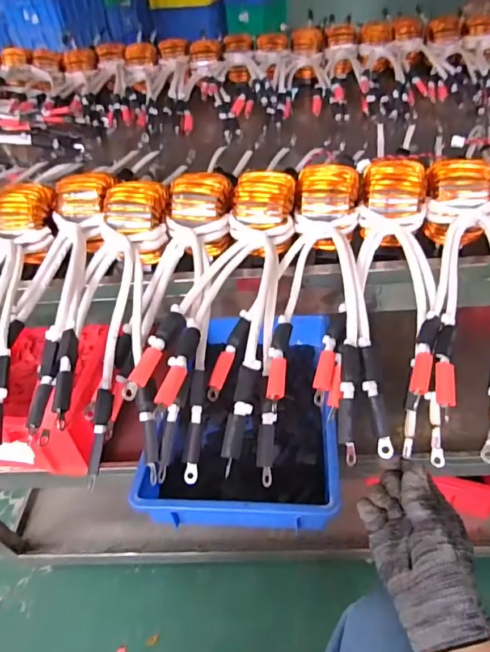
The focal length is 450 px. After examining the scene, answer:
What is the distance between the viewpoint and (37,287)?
1.533ft

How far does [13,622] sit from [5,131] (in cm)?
111.3

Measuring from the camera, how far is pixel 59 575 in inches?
45.96

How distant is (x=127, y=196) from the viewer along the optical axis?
0.521 m

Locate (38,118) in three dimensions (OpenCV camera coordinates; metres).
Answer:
(-0.356, -0.362, 0.802)

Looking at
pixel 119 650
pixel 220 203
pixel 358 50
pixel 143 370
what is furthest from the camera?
pixel 119 650

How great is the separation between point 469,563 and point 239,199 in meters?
0.384

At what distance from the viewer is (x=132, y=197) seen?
1.704 feet

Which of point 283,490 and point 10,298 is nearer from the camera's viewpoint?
point 10,298

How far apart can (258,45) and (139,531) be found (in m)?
1.138

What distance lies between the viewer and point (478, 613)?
0.303 metres

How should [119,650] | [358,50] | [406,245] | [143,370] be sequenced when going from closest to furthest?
[143,370], [406,245], [358,50], [119,650]

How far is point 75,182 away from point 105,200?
2.47 inches

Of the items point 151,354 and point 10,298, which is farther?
point 10,298

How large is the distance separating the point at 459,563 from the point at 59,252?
45.7 cm

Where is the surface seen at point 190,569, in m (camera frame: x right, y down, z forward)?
(-0.135, 0.613, 1.144)

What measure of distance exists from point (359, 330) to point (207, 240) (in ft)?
0.619

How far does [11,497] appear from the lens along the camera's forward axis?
4.419 ft

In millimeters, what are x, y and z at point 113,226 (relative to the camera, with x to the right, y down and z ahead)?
(-138, -105, 482)

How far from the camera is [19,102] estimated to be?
0.824m

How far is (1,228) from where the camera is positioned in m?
0.501

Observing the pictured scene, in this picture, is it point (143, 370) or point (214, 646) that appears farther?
point (214, 646)

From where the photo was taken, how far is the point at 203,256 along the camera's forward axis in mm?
454
